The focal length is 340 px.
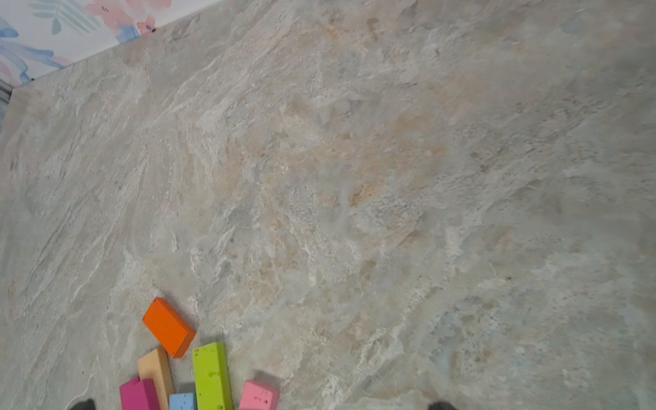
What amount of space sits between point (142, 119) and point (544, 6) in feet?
1.549

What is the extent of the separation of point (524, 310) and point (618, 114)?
153 millimetres

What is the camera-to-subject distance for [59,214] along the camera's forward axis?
465 millimetres

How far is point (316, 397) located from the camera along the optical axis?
288 millimetres

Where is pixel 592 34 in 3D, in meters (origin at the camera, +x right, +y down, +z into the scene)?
(0.206, -0.126, 0.326)

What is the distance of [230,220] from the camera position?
370mm

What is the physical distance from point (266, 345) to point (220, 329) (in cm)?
5.6

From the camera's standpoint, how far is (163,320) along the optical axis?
1.113ft

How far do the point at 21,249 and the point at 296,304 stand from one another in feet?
1.581

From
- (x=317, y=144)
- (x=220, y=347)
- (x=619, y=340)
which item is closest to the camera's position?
(x=619, y=340)

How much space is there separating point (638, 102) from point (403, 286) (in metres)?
0.208

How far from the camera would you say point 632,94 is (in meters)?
0.302

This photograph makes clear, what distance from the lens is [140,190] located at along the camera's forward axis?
0.428m

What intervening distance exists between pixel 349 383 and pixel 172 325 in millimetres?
188

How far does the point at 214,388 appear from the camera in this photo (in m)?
0.301

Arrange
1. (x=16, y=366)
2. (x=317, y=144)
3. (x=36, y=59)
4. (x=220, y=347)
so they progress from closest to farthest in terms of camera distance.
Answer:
(x=220, y=347), (x=317, y=144), (x=16, y=366), (x=36, y=59)

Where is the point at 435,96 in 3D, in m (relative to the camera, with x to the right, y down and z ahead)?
(0.095, -0.093, 0.348)

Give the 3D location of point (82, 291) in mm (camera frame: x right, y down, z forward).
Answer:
(-325, 106, 403)

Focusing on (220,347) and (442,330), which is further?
(220,347)

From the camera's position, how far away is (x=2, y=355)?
1.354 feet

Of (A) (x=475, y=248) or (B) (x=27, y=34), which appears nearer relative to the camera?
(A) (x=475, y=248)

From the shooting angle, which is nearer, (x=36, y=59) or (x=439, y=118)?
(x=439, y=118)

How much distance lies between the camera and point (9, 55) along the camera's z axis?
58.7 cm
